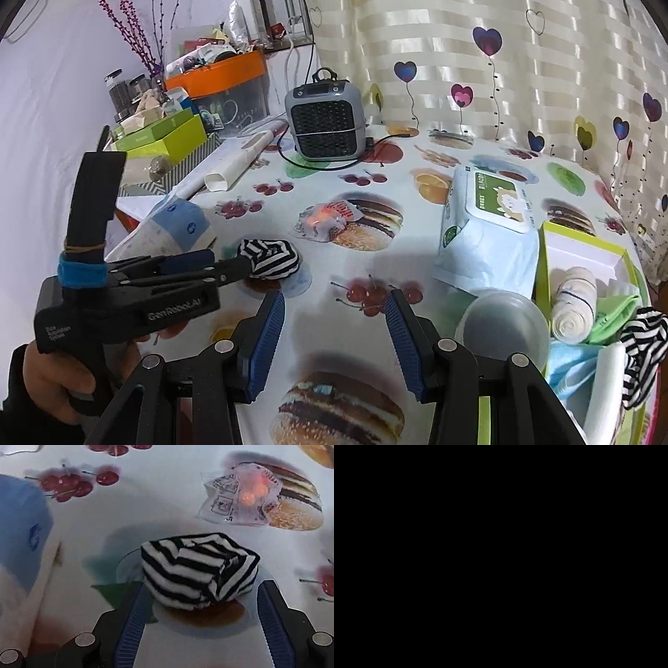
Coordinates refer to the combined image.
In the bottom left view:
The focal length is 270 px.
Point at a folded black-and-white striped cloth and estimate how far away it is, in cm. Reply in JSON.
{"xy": [200, 575], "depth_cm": 14.4}
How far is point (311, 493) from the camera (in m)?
0.25
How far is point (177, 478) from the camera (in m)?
0.23
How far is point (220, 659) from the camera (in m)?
0.14
